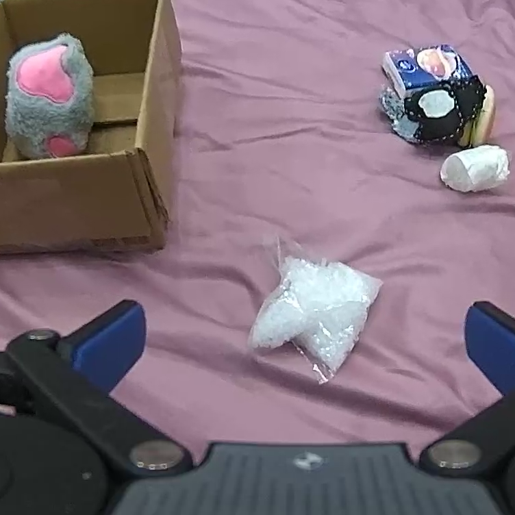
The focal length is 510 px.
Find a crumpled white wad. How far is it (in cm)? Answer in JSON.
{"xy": [477, 170], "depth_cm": 34.6}
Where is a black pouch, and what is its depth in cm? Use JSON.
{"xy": [440, 111], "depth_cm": 38.9}
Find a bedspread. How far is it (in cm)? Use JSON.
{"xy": [313, 2], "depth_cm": 54.3}
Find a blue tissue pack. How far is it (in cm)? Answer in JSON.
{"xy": [419, 68], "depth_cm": 45.3}
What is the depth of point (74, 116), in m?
0.342
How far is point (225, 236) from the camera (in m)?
0.343
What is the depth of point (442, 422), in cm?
26.7
